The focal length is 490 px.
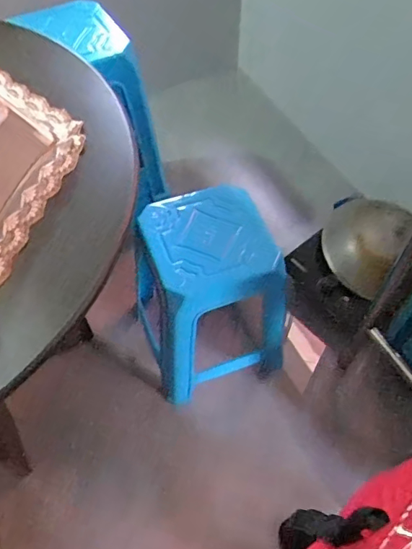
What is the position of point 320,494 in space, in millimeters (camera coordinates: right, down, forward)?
(295, 569, 1240)

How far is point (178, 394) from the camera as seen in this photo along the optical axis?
51.33 inches

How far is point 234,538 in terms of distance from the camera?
1206 mm

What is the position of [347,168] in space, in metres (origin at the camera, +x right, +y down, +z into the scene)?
(0.443, -0.331, 1.527)

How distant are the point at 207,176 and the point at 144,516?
1112 millimetres

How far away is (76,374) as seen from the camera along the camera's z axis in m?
1.283

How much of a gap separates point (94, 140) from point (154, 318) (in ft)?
1.571

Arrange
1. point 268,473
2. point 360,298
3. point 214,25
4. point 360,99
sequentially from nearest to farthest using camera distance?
point 214,25 → point 360,99 → point 268,473 → point 360,298

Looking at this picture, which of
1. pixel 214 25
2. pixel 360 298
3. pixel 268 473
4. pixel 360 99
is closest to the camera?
pixel 214 25

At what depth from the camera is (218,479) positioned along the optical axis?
126.1 cm

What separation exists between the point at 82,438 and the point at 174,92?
95.6 centimetres

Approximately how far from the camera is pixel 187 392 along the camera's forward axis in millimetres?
1295

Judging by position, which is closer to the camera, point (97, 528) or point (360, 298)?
point (97, 528)

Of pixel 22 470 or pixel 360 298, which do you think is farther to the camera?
pixel 360 298

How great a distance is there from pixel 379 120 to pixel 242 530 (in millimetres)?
1105

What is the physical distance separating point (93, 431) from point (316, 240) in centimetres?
85.9

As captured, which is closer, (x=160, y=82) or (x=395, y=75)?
(x=395, y=75)

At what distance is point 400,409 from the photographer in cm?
125.4

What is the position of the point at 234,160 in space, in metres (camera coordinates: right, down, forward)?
(0.097, -0.383, 1.647)

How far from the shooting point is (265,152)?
63.09 inches

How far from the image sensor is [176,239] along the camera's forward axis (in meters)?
1.077

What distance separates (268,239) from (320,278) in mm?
508

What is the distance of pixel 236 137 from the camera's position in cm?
152.1
